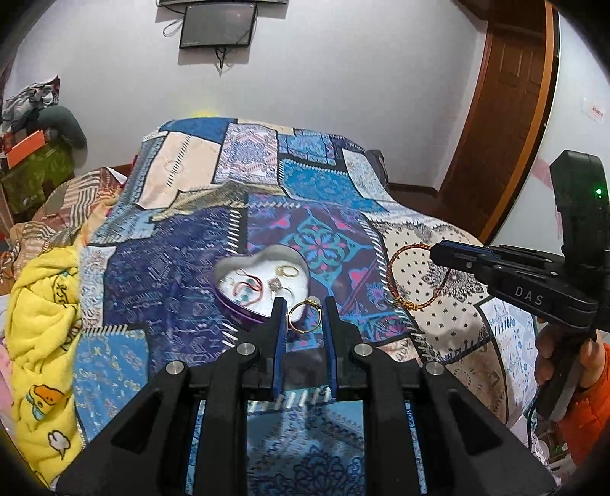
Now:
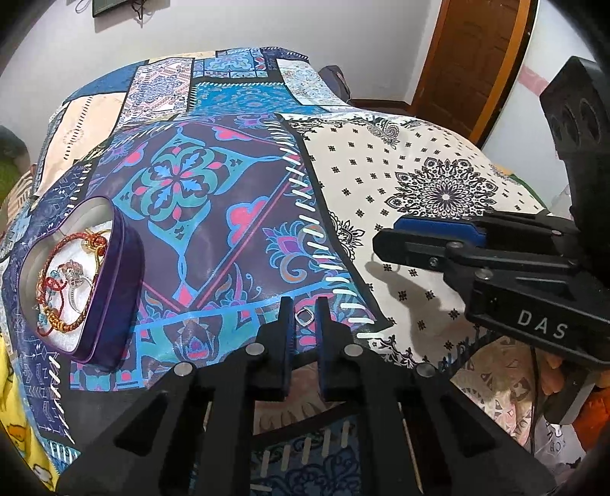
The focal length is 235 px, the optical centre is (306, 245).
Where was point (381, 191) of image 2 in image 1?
[420, 272]
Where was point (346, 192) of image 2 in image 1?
[402, 270]
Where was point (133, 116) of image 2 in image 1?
[231, 171]
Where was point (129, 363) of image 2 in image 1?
[305, 337]
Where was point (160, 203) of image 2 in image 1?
[310, 258]
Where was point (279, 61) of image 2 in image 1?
[344, 151]
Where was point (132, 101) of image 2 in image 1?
[226, 156]
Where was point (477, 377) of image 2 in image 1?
[466, 367]
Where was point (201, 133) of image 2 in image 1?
[326, 220]
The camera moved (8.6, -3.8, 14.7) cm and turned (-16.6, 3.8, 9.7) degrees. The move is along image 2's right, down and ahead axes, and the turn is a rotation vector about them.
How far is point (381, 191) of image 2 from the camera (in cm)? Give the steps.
Match in image 1: (420, 272)
Lens distortion: too large to triangulate
Estimated depth ≈ 19.5 cm
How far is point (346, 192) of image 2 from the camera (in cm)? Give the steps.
Match in image 1: (402, 270)
Lens distortion: too large to triangulate
Estimated depth ≈ 18.4 cm
